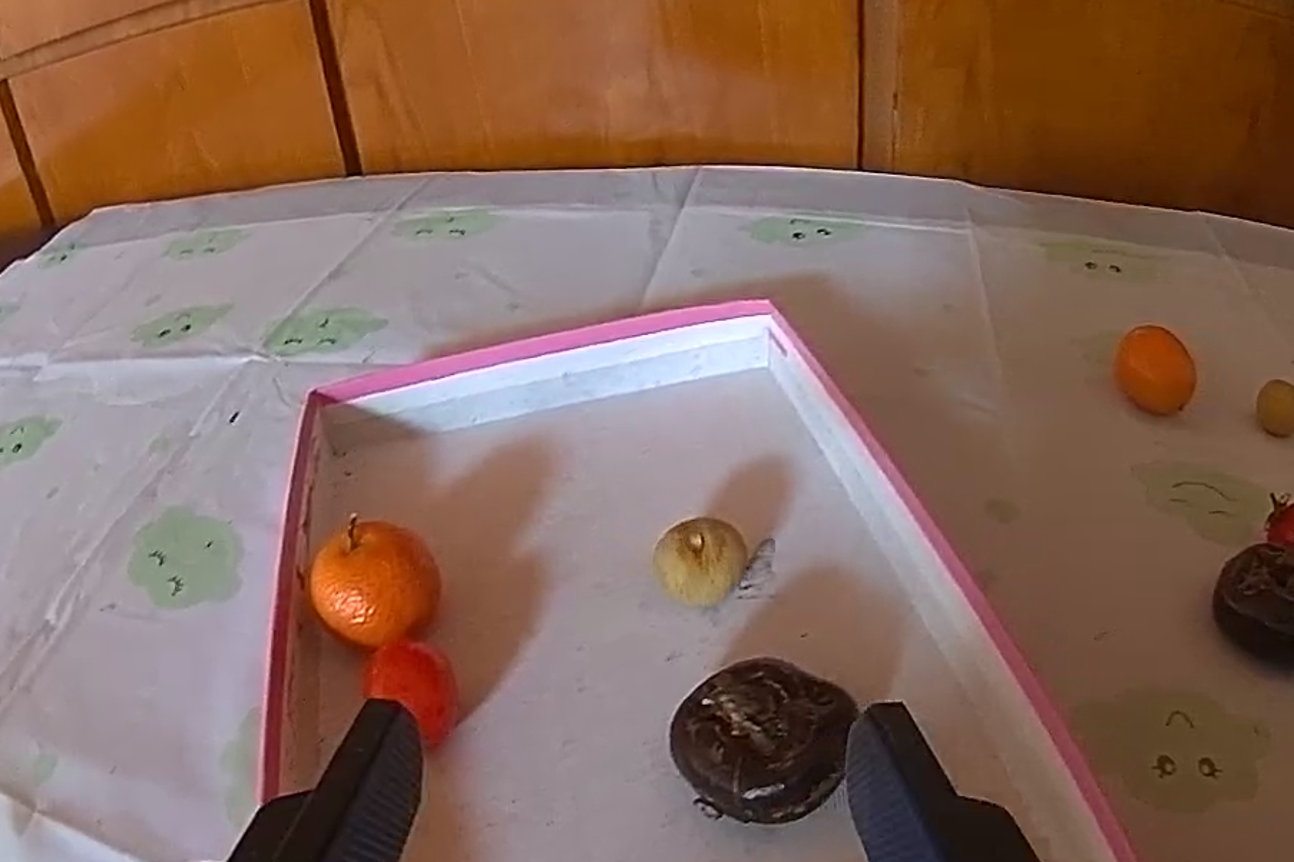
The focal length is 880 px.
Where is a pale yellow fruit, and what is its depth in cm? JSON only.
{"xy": [700, 560], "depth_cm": 25.4}
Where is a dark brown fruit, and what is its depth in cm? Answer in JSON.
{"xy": [761, 739], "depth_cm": 20.0}
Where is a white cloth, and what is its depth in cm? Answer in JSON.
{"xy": [66, 514], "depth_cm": 33.5}
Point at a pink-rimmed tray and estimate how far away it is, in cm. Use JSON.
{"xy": [553, 342], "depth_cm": 34.4}
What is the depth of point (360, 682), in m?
0.250
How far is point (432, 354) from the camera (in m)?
0.393
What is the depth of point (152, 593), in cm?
29.3
